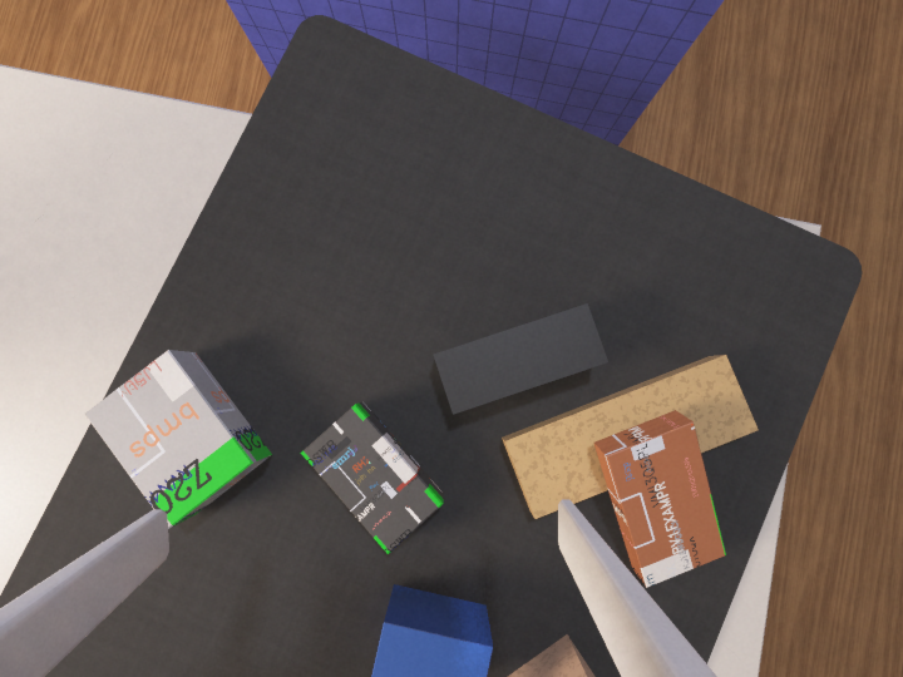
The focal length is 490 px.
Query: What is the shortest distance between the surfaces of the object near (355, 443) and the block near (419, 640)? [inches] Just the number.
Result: 1
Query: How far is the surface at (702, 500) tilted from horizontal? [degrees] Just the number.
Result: 19
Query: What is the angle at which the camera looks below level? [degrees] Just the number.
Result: 85
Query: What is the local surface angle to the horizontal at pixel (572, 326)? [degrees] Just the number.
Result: 0
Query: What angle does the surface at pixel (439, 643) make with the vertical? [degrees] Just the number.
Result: 90
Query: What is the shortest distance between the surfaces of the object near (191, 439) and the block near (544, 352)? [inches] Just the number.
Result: 4
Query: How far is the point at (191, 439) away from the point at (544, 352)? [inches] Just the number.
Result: 7
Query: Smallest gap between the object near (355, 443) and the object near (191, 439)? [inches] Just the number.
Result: 1
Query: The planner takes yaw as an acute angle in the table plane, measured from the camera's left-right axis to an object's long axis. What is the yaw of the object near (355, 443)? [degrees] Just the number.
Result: 48
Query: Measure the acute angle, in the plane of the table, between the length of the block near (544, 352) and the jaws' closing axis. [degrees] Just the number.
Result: 17
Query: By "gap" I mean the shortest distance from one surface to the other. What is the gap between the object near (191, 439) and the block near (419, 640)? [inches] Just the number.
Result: 4
